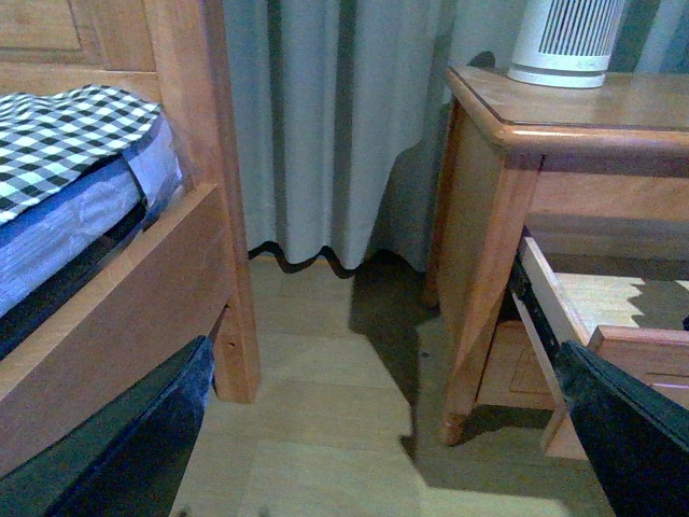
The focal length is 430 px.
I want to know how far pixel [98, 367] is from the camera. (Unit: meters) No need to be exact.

Close to 0.29 meters.

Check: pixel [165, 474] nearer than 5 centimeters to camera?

No.

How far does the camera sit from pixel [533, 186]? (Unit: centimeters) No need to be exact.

Around 41 centimeters.

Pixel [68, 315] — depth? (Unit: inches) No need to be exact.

11 inches or so.

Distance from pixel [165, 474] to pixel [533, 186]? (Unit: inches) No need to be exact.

roughly 16 inches

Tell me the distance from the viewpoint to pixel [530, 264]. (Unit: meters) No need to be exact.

Roughly 0.42 meters from the viewpoint.

